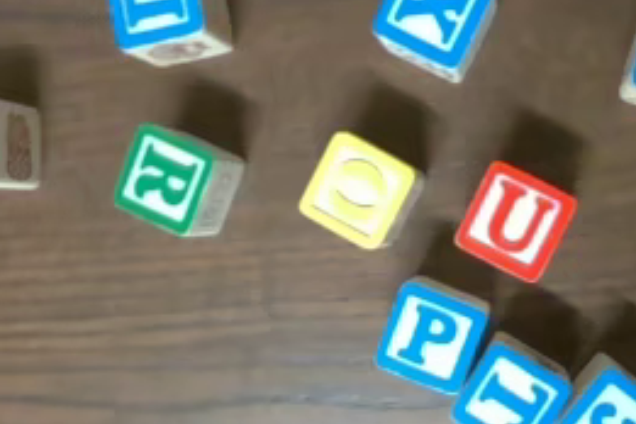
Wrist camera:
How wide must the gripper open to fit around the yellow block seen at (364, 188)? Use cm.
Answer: That'd be about 3 centimetres.
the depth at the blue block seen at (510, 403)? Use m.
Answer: That's 0.26 metres.
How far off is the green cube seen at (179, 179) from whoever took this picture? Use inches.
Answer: Around 10 inches.
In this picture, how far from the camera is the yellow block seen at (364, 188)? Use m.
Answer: Roughly 0.26 metres from the viewpoint.
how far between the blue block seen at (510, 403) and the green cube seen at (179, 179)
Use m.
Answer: Best guess: 0.13 metres.
